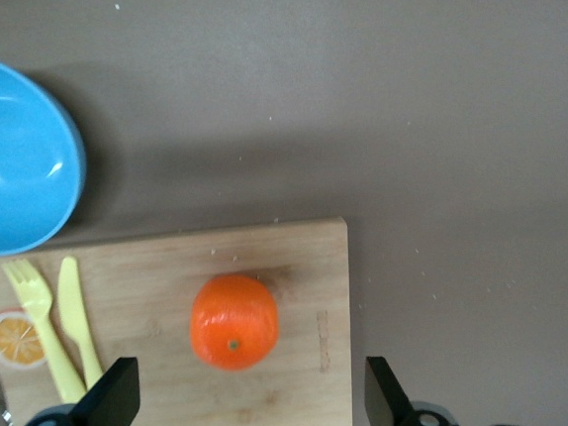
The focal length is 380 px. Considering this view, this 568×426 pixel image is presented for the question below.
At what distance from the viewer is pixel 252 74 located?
301 millimetres

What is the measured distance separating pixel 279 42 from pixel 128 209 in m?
0.182

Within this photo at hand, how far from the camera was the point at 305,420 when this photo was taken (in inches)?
15.12

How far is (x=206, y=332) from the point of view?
0.286 metres

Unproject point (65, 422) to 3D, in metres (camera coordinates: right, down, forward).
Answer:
(-0.060, 0.058, 0.103)

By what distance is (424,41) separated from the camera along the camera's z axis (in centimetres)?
30.7

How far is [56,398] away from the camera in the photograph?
34.9cm

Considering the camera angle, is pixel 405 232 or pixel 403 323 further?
pixel 403 323

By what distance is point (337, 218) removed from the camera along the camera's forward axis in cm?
33.6

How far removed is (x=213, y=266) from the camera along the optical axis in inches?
12.92

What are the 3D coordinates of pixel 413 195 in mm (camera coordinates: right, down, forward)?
(115, -15, 342)

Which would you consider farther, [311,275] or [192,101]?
[311,275]

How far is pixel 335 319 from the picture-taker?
1.164 ft

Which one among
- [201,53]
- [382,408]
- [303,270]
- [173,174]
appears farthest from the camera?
[303,270]

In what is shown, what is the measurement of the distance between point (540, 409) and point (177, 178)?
18.25 inches

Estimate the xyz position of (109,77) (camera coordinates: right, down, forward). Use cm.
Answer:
(-13.3, -10.3, 29.0)

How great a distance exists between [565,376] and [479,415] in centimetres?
10.2

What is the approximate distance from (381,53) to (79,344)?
1.164 ft

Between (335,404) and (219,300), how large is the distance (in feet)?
0.610

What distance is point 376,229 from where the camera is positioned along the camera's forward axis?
34.7 cm

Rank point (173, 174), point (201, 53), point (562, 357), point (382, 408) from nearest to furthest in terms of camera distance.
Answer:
point (382, 408)
point (201, 53)
point (173, 174)
point (562, 357)

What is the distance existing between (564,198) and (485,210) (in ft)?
0.254

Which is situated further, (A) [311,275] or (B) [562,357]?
(B) [562,357]
